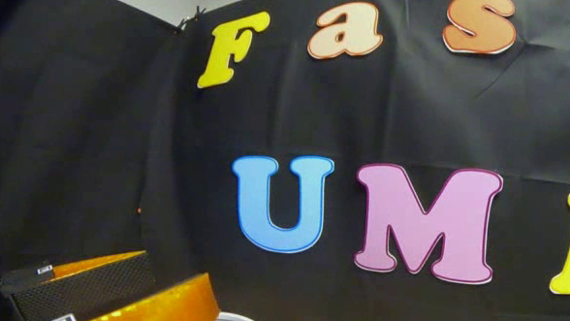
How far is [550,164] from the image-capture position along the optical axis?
321 mm

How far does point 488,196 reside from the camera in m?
0.374

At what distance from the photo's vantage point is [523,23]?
1.137 ft

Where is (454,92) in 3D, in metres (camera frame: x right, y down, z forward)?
(0.229, -0.122, 0.407)

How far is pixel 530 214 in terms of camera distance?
1.099 ft

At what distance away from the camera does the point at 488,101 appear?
14.91 inches

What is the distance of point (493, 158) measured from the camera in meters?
0.370

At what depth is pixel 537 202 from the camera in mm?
330

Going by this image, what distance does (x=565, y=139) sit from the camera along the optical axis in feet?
1.018

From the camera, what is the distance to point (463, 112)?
15.66 inches

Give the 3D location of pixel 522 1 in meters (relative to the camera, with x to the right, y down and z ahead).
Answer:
(0.322, -0.319, 0.348)

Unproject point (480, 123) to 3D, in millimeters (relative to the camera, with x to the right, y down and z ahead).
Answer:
(262, -71, 385)
